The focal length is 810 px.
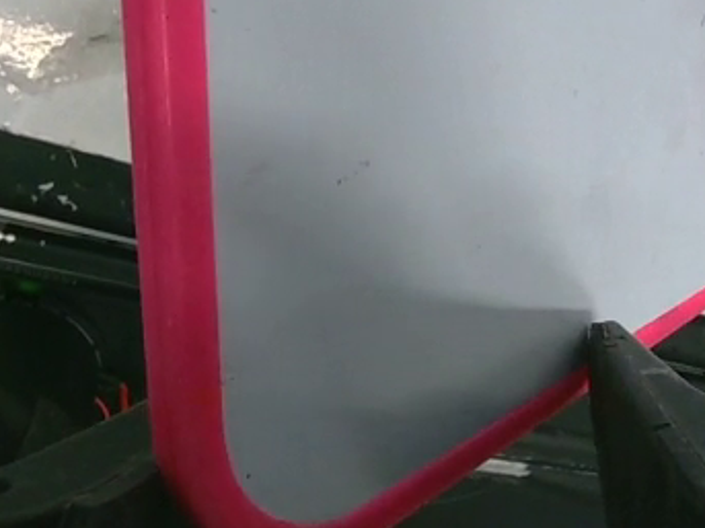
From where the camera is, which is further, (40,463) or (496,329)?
(496,329)

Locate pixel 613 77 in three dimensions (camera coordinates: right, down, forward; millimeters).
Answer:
(45, -32, 132)

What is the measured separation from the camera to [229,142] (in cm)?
8.3

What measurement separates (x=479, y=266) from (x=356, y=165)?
0.029 m

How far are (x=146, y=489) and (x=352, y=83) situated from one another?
48 mm

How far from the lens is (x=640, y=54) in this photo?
0.448 feet

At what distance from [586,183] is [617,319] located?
0.097ft

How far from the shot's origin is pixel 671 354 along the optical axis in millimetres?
389

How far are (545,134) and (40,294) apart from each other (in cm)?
22.0

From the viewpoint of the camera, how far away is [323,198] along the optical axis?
3.67 inches

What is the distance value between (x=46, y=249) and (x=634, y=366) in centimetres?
24.5

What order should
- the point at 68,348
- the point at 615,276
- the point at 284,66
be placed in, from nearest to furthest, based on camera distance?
the point at 284,66 < the point at 615,276 < the point at 68,348

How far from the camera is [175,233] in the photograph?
0.263ft

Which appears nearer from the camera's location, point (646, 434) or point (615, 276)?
point (646, 434)

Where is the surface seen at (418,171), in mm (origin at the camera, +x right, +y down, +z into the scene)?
(9, -12, 104)

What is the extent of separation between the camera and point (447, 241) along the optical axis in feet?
0.361

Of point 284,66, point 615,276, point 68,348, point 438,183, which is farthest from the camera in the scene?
point 68,348

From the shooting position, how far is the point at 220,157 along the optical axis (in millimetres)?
82

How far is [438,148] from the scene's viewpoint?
0.106 meters

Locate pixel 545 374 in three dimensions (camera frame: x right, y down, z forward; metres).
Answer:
(0.032, 0.019, 0.133)

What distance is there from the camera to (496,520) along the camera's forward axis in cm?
40.4

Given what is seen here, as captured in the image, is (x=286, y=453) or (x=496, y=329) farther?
(x=496, y=329)
